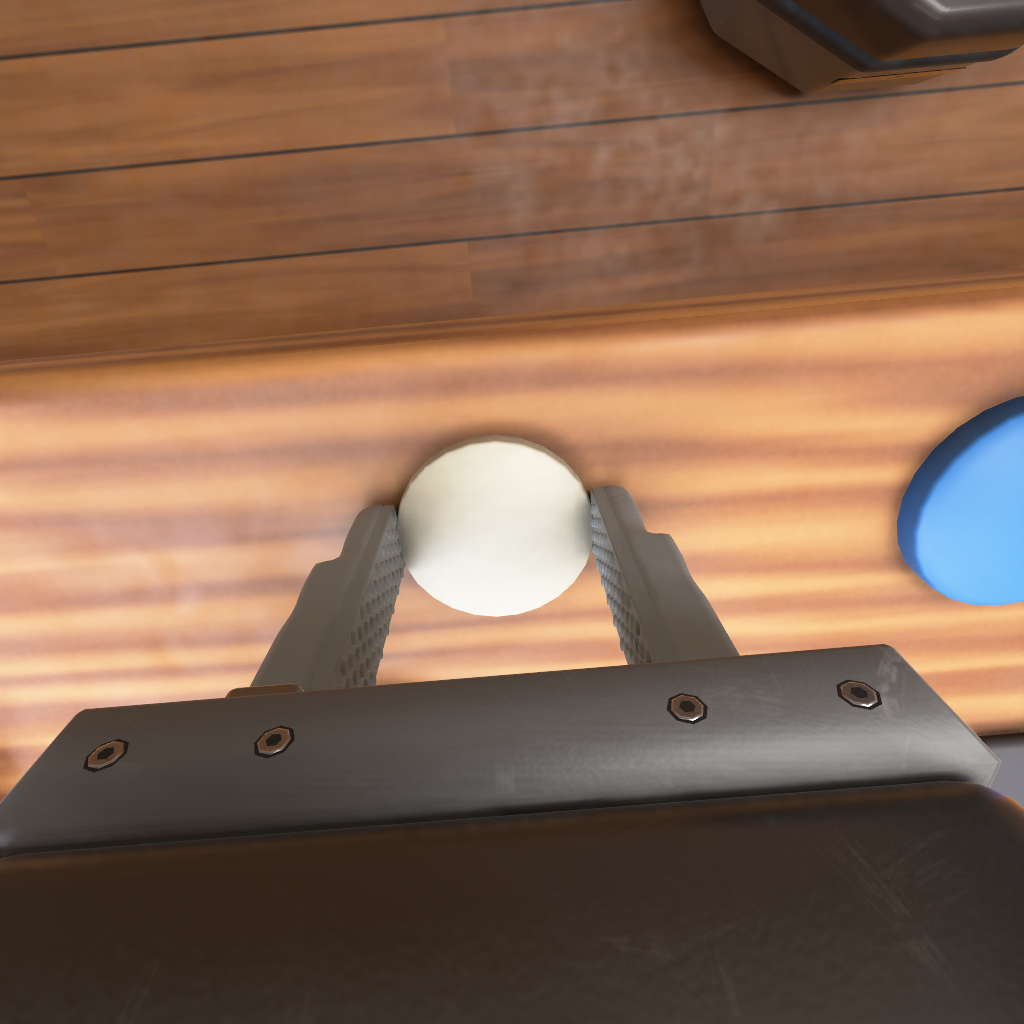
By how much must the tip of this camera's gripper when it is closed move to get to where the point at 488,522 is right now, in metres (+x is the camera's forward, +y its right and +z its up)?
(-0.008, -0.002, 0.001)

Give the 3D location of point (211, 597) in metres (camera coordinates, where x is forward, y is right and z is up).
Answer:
(0.172, -0.091, -0.026)

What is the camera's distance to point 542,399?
0.486 ft

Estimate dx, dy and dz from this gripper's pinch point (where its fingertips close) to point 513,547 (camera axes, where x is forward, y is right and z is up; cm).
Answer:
(-0.5, 0.5, -0.6)

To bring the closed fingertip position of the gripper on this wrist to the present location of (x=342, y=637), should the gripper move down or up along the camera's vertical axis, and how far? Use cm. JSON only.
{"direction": "down", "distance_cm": 2.0}

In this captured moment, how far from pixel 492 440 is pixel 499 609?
0.052 m

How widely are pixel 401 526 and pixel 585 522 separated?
0.167 ft

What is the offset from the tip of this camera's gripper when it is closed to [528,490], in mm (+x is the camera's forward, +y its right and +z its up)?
(-12, 9, 10)

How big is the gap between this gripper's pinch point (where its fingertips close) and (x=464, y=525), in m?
0.012

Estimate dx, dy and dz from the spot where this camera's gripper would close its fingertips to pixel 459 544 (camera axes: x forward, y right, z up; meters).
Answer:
(-0.006, -0.010, -0.005)

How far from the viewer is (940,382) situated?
0.490 ft

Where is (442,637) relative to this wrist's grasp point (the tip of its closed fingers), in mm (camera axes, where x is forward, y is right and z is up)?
(17, -17, -36)

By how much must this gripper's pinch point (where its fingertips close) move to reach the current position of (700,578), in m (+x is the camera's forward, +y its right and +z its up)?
(0.010, 0.063, -0.016)

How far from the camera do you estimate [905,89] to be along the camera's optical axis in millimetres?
719

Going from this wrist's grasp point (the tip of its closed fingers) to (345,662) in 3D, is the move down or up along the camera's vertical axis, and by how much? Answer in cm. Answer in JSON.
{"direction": "down", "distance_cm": 2.3}

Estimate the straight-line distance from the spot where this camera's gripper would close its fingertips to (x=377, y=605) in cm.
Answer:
4.7

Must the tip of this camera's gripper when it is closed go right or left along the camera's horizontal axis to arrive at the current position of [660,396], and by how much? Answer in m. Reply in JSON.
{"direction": "right", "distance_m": 0.044}

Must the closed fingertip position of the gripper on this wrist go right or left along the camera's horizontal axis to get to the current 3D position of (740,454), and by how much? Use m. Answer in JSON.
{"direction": "right", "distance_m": 0.068}

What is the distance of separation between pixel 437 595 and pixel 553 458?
2.11 inches

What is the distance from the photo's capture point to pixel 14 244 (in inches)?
30.13
